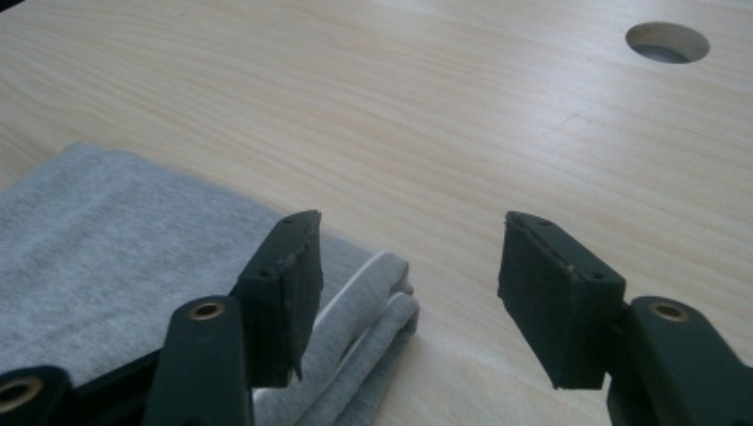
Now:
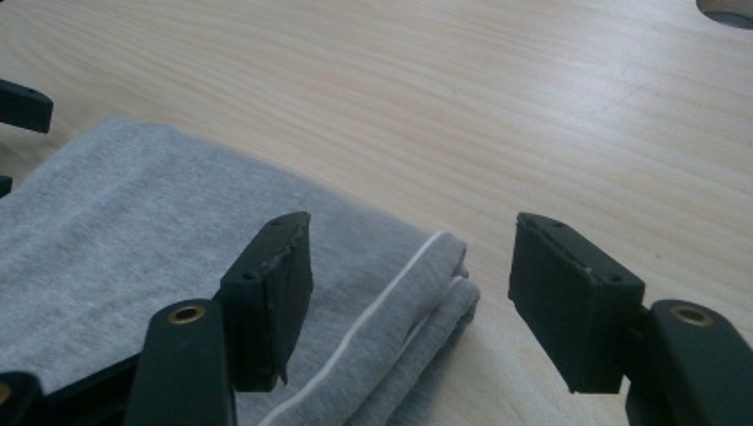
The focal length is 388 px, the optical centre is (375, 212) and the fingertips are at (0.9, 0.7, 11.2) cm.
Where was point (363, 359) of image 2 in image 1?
[305, 370]
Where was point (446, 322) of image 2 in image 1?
[385, 335]
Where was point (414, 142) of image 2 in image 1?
[369, 166]
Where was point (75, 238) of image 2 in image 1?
[36, 264]
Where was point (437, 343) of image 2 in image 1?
[376, 355]
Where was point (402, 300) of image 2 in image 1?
[340, 316]
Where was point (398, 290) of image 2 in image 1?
[337, 307]
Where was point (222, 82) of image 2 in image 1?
[190, 109]
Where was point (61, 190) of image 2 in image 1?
[24, 217]
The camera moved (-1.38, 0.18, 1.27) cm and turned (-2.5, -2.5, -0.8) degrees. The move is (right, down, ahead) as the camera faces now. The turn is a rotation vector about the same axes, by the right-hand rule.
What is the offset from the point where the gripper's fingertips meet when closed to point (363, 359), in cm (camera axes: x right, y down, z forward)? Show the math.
Same point in image 1: (305, 370)
Lens distortion: small
With the camera's turn undone = (305, 370) rotated by (2.5, 2.5, 0.8) degrees = (321, 349)
Parallax in x = 321 - 363 = -42 px
Pixels from centre = 321 - 375 = -54 px
Depth = (focal length × move right - pixels from centre × move ahead) / parallax = (388 × (-1.38) - (-54) × 1.27) / (-42) = (-535.44 - (-68.58)) / (-42) = -466.86 / (-42) = 11.1 cm
Right of the camera = (x - centre x) × depth / focal length = (363 - 375) × 11.1 / 388 = -0.3 cm
Down from the camera = (y - centre y) × depth / focal length = (359 - 212) × 11.1 / 388 = 4.2 cm
Offset = (right, down, depth) - fingertips = (-0.3, 4.2, 11.1) - (0.9, 0.7, 11.2) = (-1.2, 3.5, -0.1) cm
Between the fingers? no
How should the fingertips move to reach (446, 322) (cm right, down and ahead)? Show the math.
Same point in image 1: (385, 335)
Lens distortion: small
With the camera's turn undone = (385, 335) rotated by (2.5, 2.5, 0.8) degrees = (400, 317)
Parallax in x = 400 - 446 = -46 px
Pixels from centre = 400 - 375 = 25 px
Depth = (focal length × move right - pixels from centre × move ahead) / parallax = (388 × (-1.38) - 25 × 1.27) / (-46) = (-535.44 - 31.75) / (-46) = -567.19 / (-46) = 12.3 cm
Right of the camera = (x - centre x) × depth / focal length = (446 - 375) × 12.3 / 388 = 2.3 cm
Down from the camera = (y - centre y) × depth / focal length = (322 - 212) × 12.3 / 388 = 3.5 cm
Offset = (right, down, depth) - fingertips = (2.3, 3.5, 12.3) - (0.9, 0.7, 11.2) = (1.4, 2.8, 1.1) cm
Between the fingers? no
